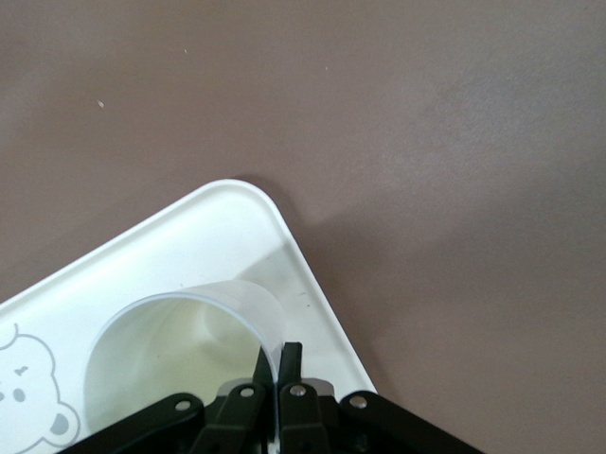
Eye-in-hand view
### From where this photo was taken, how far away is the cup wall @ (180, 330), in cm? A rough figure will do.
Looks like 19 centimetres.

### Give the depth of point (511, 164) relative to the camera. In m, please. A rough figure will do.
Roughly 0.21 metres.

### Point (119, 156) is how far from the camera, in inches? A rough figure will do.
I'd say 9 inches.

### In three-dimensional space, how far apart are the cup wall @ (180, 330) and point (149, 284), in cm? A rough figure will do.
It comes to 5 centimetres.

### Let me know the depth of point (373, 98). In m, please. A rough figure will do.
0.22 metres from the camera.

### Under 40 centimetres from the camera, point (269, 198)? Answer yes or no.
Yes.

